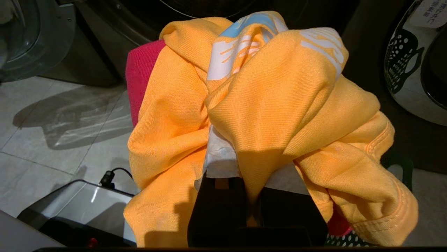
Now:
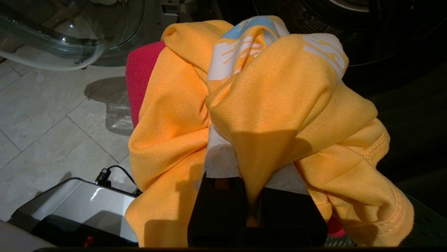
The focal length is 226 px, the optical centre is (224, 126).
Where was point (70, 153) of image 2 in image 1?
[16, 185]
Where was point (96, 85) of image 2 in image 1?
[25, 113]
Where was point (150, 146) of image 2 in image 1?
moved
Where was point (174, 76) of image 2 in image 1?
moved
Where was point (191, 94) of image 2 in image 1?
moved
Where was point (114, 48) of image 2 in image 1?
[21, 53]
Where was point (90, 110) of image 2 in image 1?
[26, 137]
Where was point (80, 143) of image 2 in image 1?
[25, 171]
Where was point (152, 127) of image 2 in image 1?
moved
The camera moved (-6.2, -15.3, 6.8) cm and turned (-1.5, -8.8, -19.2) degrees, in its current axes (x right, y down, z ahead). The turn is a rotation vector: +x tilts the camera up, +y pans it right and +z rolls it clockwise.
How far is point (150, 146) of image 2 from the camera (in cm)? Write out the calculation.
In image 1: it moved, so can't triangulate
Estimated depth ≈ 11.3 cm
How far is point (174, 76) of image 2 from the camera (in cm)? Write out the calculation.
In image 1: it moved, so can't triangulate
Estimated depth ≈ 11.2 cm
